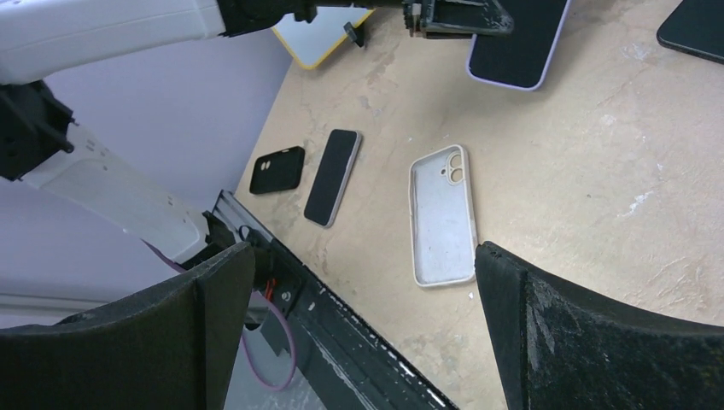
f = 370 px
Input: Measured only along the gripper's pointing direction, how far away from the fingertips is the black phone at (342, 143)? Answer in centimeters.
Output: Approximately 34.2 cm.
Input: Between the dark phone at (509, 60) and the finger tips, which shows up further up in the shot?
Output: The dark phone at (509, 60).
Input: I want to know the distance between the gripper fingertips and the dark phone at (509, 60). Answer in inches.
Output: Approximately 11.9 in.
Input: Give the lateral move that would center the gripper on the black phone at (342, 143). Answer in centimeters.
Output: 3.7 cm to the left.
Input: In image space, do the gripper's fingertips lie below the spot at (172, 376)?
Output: No.
